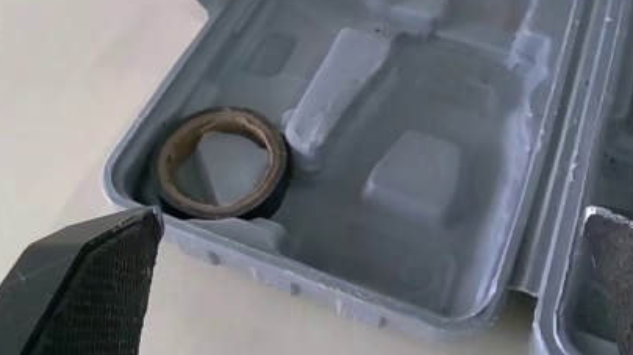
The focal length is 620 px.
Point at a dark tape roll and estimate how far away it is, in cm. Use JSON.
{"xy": [178, 144], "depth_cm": 19.5}
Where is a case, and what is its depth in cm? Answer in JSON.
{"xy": [457, 113], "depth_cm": 21.0}
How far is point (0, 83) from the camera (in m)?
0.226
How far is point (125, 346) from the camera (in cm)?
8.4
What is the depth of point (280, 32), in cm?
23.0
